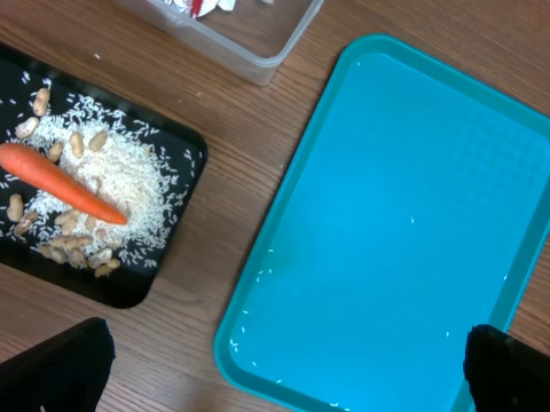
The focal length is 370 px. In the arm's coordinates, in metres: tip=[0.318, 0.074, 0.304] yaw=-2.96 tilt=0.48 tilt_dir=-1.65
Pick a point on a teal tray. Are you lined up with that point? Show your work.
Teal tray: at (409, 221)
Going straight down, the gripper lands at: (251, 239)
Error right in the image ≈ 0.179 m
Error up in the image ≈ 0.020 m
Image right, in the arm's axes = (cos(yaw), sin(yaw)) = (cos(-2.96), sin(-2.96)) = (-0.984, -0.181)
Image up, in the arm's axes = (-sin(yaw), cos(yaw)) = (0.181, -0.984)
Move = error right × image right + error up × image up = 0.179 × (-0.984, -0.181) + 0.020 × (0.181, -0.984) = (-0.173, -0.052) m
Goal = tip + move = (0.318, 0.074) + (-0.173, -0.052) = (0.145, 0.022) m
Distance to move = √((-0.173)² + (-0.052)²) = 0.181 m
Lined up (within 0.02 m)? 0.181 ≥ 0.02, so no
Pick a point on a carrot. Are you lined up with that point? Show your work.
Carrot: at (20, 159)
Going straight down, the gripper lands at: (251, 239)
Error right in the image ≈ -0.219 m
Error up in the image ≈ 0.078 m
Image right, in the arm's axes = (cos(yaw), sin(yaw)) = (cos(-2.96), sin(-2.96)) = (-0.984, -0.181)
Image up, in the arm's axes = (-sin(yaw), cos(yaw)) = (0.181, -0.984)
Move = error right × image right + error up × image up = -0.219 × (-0.984, -0.181) + 0.078 × (0.181, -0.984) = (0.230, -0.037) m
Goal = tip + move = (0.318, 0.074) + (0.230, -0.037) = (0.548, 0.037) m
Distance to move = √(0.230² + (-0.037)²) = 0.233 m
Lined up (within 0.02 m)? 0.233 ≥ 0.02, so no
